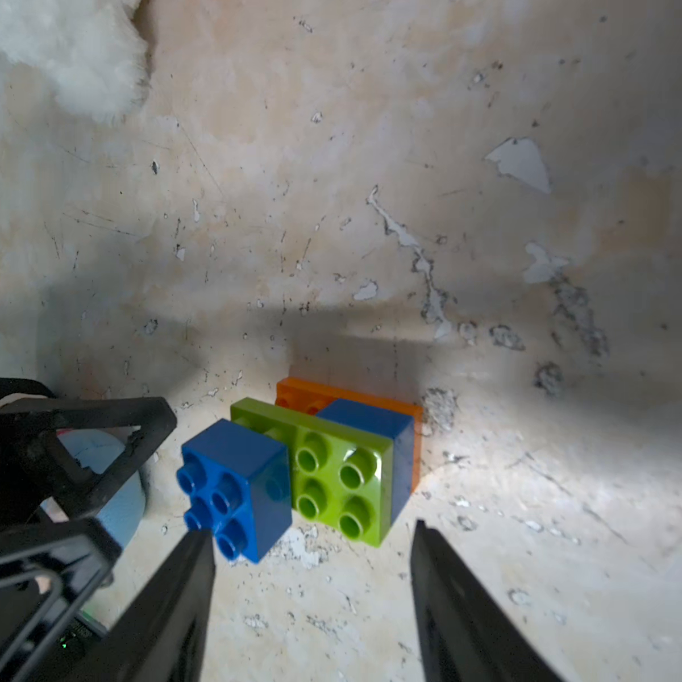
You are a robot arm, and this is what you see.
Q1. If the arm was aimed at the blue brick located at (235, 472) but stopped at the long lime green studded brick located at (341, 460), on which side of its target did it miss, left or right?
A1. Right.

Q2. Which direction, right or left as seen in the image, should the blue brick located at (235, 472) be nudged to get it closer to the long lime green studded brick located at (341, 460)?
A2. Right.

